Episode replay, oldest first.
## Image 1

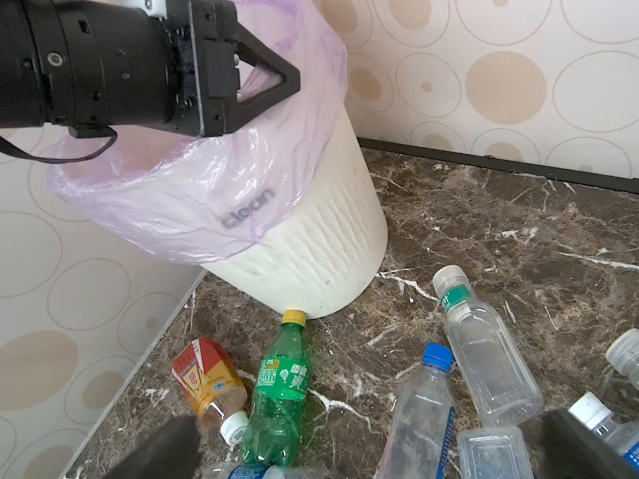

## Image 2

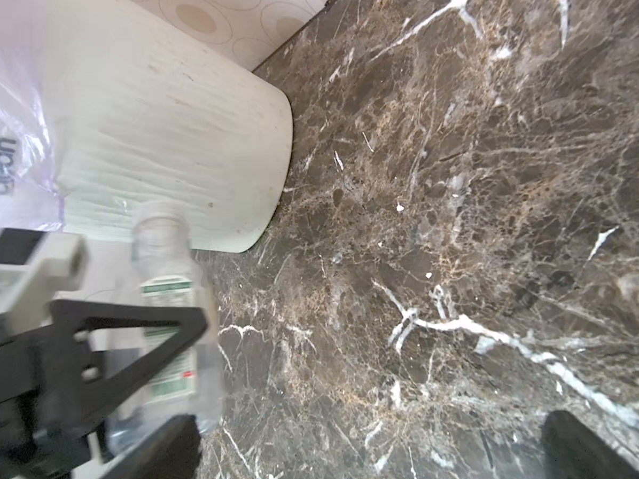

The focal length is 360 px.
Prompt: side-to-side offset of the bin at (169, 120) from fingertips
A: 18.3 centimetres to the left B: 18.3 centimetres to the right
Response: A

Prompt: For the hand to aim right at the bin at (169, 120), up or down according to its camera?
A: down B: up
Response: B

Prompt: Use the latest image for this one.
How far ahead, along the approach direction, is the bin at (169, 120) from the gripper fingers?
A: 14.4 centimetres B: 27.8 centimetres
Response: B

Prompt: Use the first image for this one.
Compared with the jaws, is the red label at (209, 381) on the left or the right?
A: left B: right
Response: A

